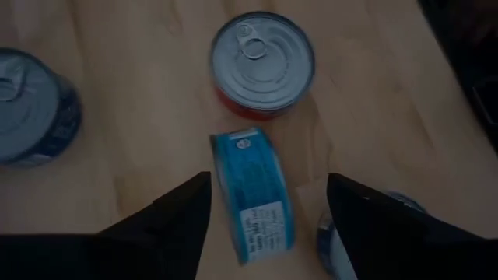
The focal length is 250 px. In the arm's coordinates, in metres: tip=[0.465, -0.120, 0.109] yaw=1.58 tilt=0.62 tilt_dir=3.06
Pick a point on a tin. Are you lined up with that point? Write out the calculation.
Tin: pixel (254, 198)
Where the gripper would land, going straight down: (267, 190)
Gap right in the picture ≈ -0.007 m
Gap up in the picture ≈ -0.004 m
Picture right, in the arm's axes = (cos(yaw), sin(yaw)) = (cos(1.58), sin(1.58)) = (-0.009, 1.000)
Picture up, in the arm's axes = (-sin(yaw), cos(yaw)) = (-1.000, -0.009)
Move = gap right × picture right + gap up × picture up = -0.007 × (-0.009, 1.000) + (-0.004) × (-1.000, -0.009) = (0.004, -0.007) m
Target = tip + move = (0.465, -0.120) + (0.004, -0.007) = (0.469, -0.127) m
Length of the move = √(0.004² + (-0.007)²) = 0.008 m
Lined up (within 0.02 m)? 0.008 < 0.02, so yes
